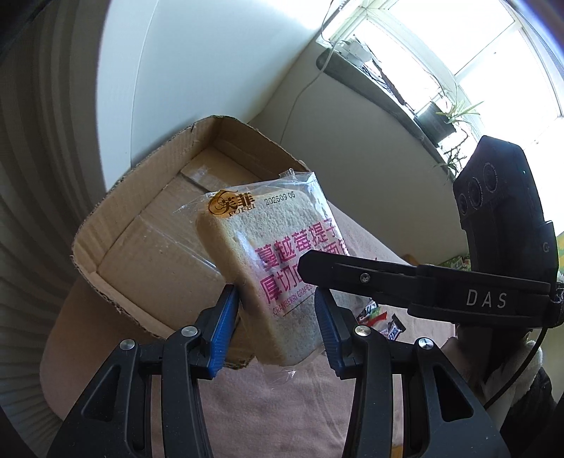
Input: Answer this for the image: the spot at x=305, y=324 closer to the camera than the spot at x=104, y=303? Write 1 for yes and 0 for no.
Output: 1
Input: Which of these two is further from the camera: the spot at x=273, y=74, the spot at x=99, y=297?
Output: The spot at x=273, y=74
Input: What's the range from the camera to the spot at x=114, y=142 in millimetres?
Output: About 113 mm
